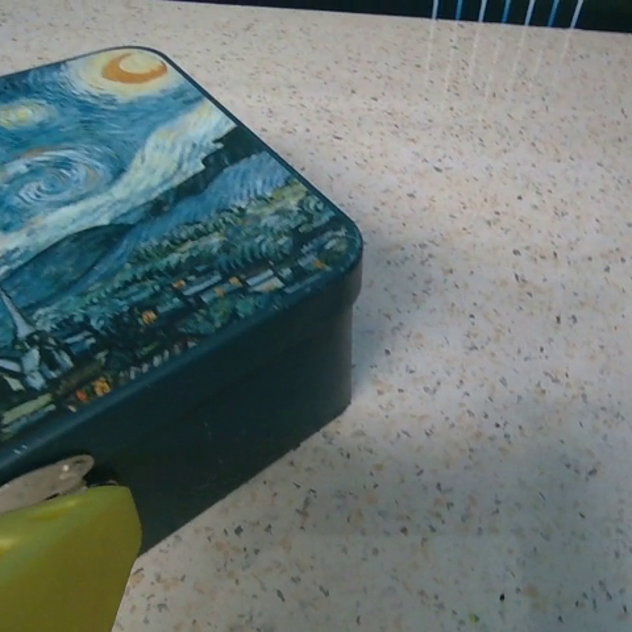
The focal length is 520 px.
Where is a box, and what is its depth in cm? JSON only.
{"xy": [162, 279], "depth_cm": 11.2}
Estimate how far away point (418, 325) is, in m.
0.205
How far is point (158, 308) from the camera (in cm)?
10.7
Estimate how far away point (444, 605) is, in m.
0.145
